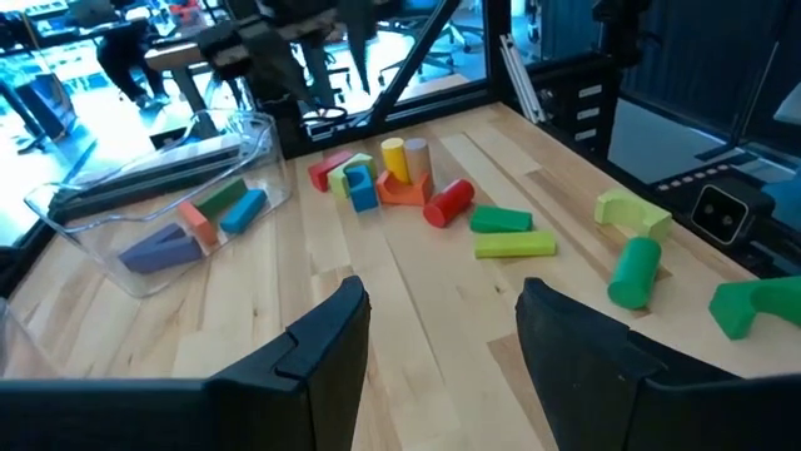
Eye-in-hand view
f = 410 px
Query: If only the left half of the picture were kept, would the green cylinder located at <630, 288> be cropped out?
Result: yes
Query: Which direction, left or right in the image, do you nudge the green cylinder located at <630, 288> to move it farther from the red cylinder located at <452, 201>?
Result: right
